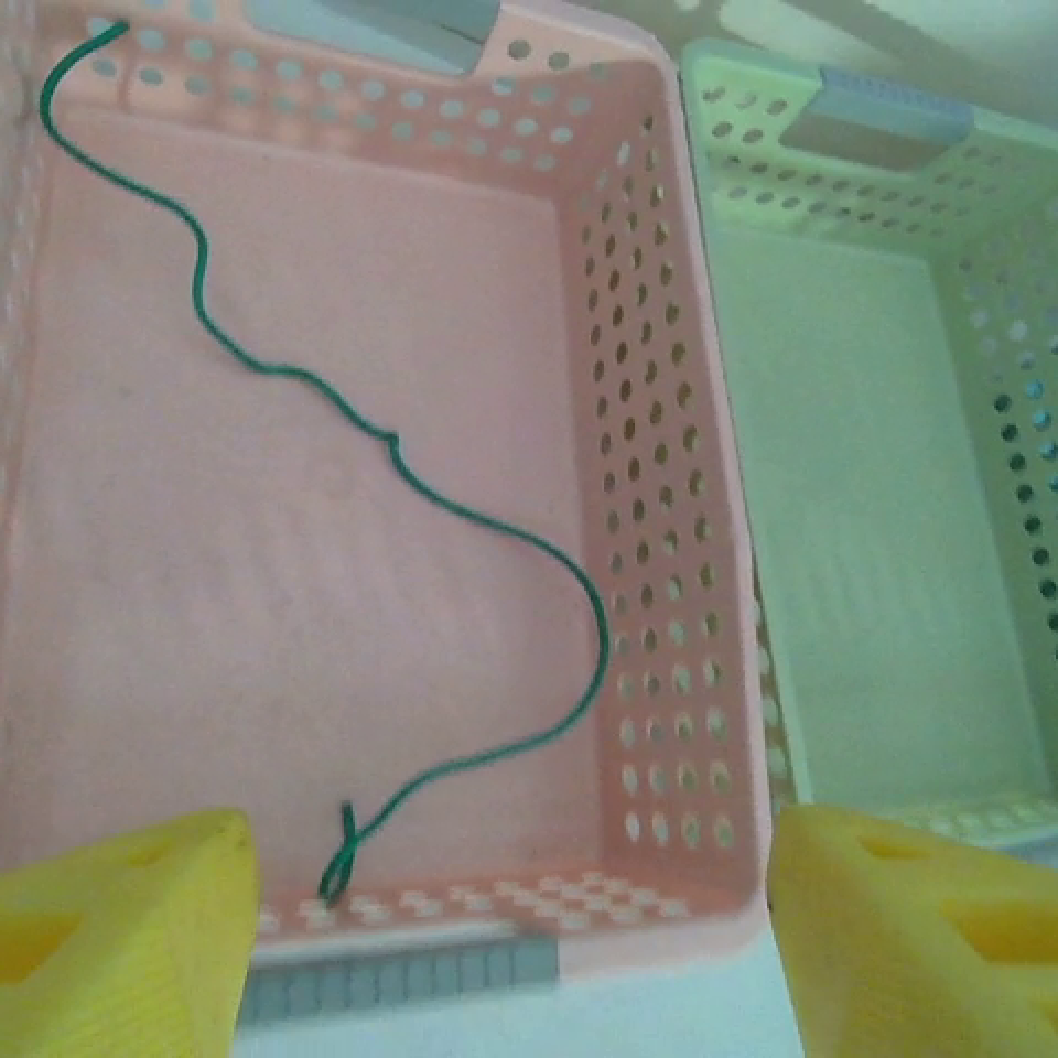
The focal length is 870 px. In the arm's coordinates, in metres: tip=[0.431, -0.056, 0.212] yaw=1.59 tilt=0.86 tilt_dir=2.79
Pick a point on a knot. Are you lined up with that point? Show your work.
Knot: at (333, 882)
Where the gripper would land if lowered vertically: (273, 837)
Error right in the picture ≈ 0.019 m
Error up in the picture ≈ -0.013 m
Picture right, in the arm's axes = (cos(yaw), sin(yaw)) = (cos(1.59), sin(1.59)) = (-0.019, 1.000)
Picture up, in the arm's axes = (-sin(yaw), cos(yaw)) = (-1.000, -0.019)
Move = error right · picture right + error up · picture up = 0.019 · (-0.019, 1.000) + (-0.013) · (-1.000, -0.019) = (0.013, 0.019) m
Target = tip + move = (0.431, -0.056) + (0.013, 0.019) = (0.444, -0.037) m
Distance to move = √(0.013² + 0.019²) = 0.023 m
Lined up (within 0.02 m)? 0.023 ≥ 0.02, so no
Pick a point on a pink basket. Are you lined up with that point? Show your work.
Pink basket: at (173, 596)
Where the gripper would land if lowered vertically: (273, 837)
Error right in the picture ≈ -0.037 m
Error up in the picture ≈ 0.071 m
Picture right, in the arm's axes = (cos(yaw), sin(yaw)) = (cos(1.59), sin(1.59)) = (-0.019, 1.000)
Picture up, in the arm's axes = (-sin(yaw), cos(yaw)) = (-1.000, -0.019)
Move = error right · picture right + error up · picture up = -0.037 · (-0.019, 1.000) + 0.071 · (-1.000, -0.019) = (-0.070, -0.038) m
Target = tip + move = (0.431, -0.056) + (-0.070, -0.038) = (0.361, -0.094) m
Distance to move = √((-0.070)² + (-0.038)²) = 0.080 m
Lined up (within 0.02 m)? 0.080 ≥ 0.02, so no
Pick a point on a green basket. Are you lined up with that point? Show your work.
Green basket: at (975, 538)
Where the gripper would land if lowered vertically: (273, 837)
Error right in the picture ≈ 0.306 m
Error up in the picture ≈ 0.126 m
Picture right, in the arm's axes = (cos(yaw), sin(yaw)) = (cos(1.59), sin(1.59)) = (-0.019, 1.000)
Picture up, in the arm's axes = (-sin(yaw), cos(yaw)) = (-1.000, -0.019)
Move = error right · picture right + error up · picture up = 0.306 · (-0.019, 1.000) + 0.126 · (-1.000, -0.019) = (-0.132, 0.304) m
Target = tip + move = (0.431, -0.056) + (-0.132, 0.304) = (0.299, 0.248) m
Distance to move = √((-0.132)² + 0.304²) = 0.331 m
Lined up (within 0.02 m)? 0.331 ≥ 0.02, so no
